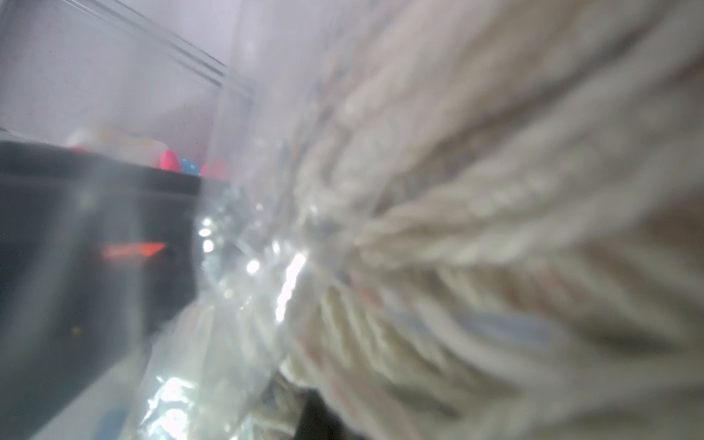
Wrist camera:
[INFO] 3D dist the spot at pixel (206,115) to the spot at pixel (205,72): 7 cm
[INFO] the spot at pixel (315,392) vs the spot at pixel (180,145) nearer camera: The spot at pixel (315,392)
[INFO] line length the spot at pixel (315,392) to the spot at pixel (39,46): 62 cm
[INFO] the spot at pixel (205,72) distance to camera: 50 cm
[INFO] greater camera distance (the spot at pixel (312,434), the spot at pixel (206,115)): The spot at pixel (206,115)
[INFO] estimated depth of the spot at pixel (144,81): 46 cm
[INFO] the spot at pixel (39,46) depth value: 38 cm
